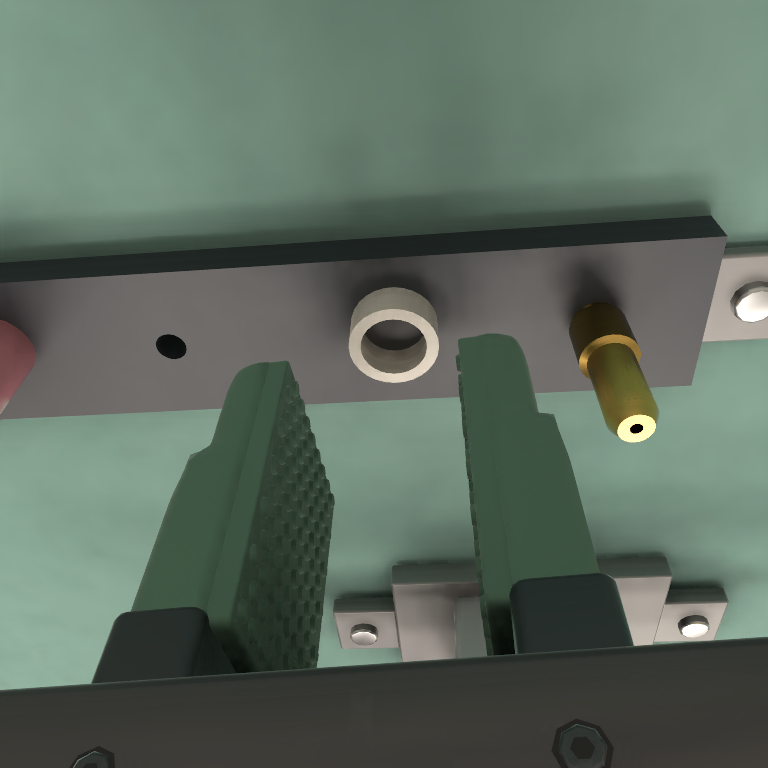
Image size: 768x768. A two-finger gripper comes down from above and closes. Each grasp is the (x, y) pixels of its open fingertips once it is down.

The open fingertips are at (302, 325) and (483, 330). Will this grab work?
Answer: Yes

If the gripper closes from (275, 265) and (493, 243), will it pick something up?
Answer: No

